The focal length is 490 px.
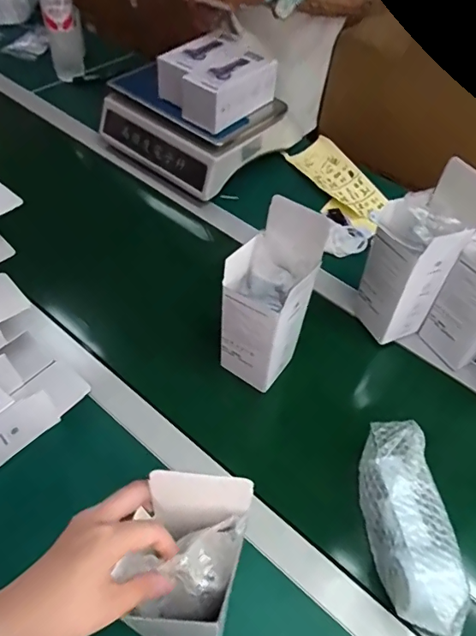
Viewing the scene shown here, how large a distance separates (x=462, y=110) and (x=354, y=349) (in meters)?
0.685

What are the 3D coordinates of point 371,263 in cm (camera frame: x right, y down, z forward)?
(17.6, -7.2, 64.2)

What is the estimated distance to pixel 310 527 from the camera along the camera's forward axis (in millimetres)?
782

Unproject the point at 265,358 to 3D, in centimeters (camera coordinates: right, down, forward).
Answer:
(3.3, 4.9, 58.0)

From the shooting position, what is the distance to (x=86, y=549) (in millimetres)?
299

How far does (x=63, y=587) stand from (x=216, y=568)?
4.29 inches

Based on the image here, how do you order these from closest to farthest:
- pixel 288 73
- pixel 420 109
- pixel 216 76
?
pixel 216 76, pixel 288 73, pixel 420 109

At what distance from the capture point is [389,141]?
1.129m

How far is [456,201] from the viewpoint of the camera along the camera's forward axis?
565mm

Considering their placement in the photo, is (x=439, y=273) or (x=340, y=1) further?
(x=340, y=1)

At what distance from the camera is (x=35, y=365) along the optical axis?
2.040ft

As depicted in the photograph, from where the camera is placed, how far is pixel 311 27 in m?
0.865

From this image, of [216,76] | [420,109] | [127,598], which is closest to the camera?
[127,598]

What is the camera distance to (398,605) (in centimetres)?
47.5

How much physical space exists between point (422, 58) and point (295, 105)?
0.946 feet

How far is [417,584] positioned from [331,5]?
845 mm

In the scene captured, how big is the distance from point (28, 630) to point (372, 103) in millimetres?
1094

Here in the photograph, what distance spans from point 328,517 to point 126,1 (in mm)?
1775

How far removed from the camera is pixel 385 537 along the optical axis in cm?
50.2

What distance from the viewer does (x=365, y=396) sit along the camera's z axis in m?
0.780

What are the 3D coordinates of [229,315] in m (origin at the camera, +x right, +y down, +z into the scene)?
(-0.011, -0.004, 0.577)

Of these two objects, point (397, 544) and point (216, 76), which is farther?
point (216, 76)

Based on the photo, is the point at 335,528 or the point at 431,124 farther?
the point at 431,124
